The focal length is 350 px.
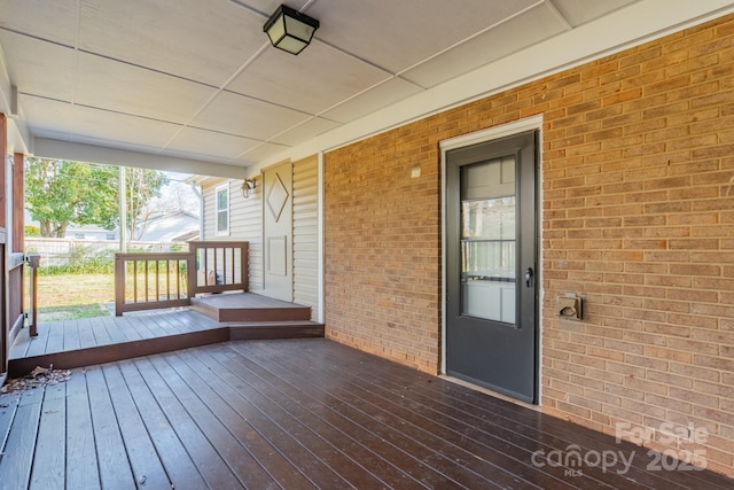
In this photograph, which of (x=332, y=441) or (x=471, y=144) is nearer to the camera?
(x=332, y=441)

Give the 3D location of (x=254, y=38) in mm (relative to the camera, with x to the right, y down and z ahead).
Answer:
(-812, -1484, 2490)

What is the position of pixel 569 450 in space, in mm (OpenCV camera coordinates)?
(1243, 1260, 2127)

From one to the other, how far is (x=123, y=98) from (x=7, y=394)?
2.86 meters

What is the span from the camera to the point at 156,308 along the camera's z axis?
215 inches

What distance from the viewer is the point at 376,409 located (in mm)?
2695

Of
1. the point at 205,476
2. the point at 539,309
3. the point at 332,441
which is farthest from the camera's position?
the point at 539,309

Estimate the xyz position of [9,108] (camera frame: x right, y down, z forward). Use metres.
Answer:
(-3.18, -1.21, 3.08)

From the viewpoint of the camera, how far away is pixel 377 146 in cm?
404

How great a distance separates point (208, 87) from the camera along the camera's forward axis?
10.8 feet

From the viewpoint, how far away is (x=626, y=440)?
2211mm

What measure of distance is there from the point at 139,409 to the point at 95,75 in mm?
2834

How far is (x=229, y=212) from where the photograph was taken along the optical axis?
7.65m

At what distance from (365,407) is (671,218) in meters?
2.41

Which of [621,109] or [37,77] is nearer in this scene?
[621,109]

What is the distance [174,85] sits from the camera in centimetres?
324

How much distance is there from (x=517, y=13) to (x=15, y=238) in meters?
6.02

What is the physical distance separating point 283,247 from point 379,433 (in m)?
3.89

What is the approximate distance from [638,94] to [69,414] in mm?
4539

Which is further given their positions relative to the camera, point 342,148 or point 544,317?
point 342,148

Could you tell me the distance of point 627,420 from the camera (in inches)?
87.1

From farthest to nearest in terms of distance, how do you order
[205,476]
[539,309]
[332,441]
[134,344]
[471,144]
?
[134,344], [471,144], [539,309], [332,441], [205,476]

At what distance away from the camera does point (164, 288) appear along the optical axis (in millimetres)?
9172
